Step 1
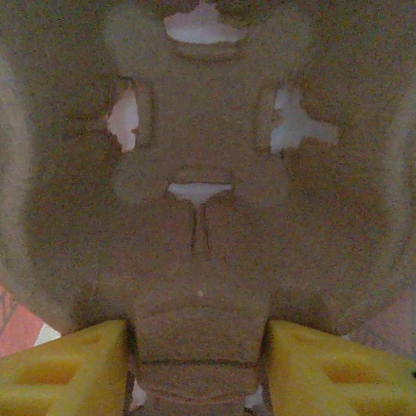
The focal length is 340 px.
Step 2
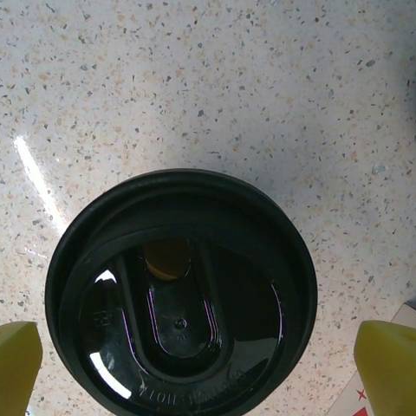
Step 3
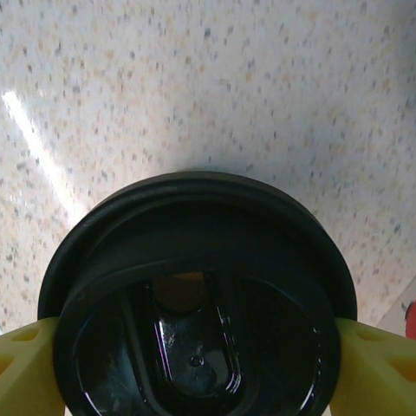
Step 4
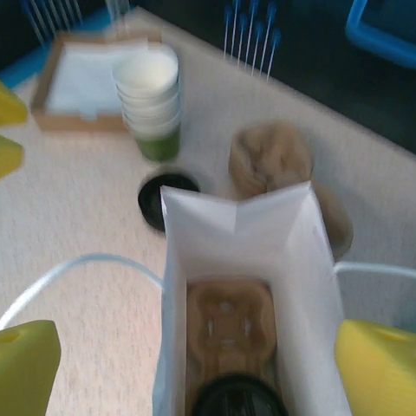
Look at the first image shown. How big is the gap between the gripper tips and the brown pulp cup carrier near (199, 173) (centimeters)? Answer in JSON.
{"result_cm": 4.8}
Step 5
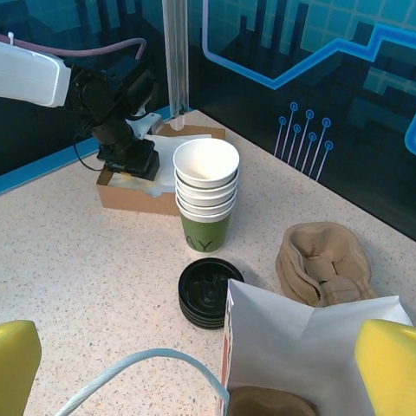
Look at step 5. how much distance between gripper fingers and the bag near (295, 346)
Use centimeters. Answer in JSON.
{"result_cm": 18.9}
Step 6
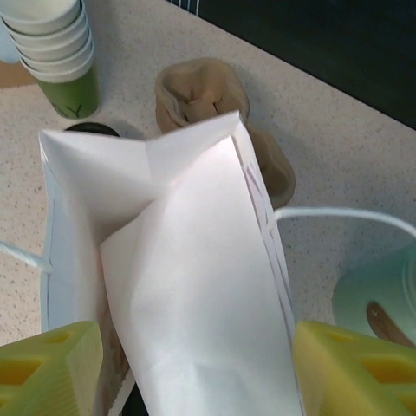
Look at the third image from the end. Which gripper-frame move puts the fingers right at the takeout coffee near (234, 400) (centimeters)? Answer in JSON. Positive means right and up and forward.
{"right_cm": 3.6, "up_cm": -21.6, "forward_cm": 12.9}
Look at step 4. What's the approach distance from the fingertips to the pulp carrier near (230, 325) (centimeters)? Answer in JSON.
{"result_cm": 26.3}
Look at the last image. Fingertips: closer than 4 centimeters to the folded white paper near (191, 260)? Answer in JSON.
{"result": false}
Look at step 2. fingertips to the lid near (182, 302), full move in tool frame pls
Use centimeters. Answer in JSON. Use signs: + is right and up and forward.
{"right_cm": -0.4, "up_cm": 0.3, "forward_cm": 1.1}
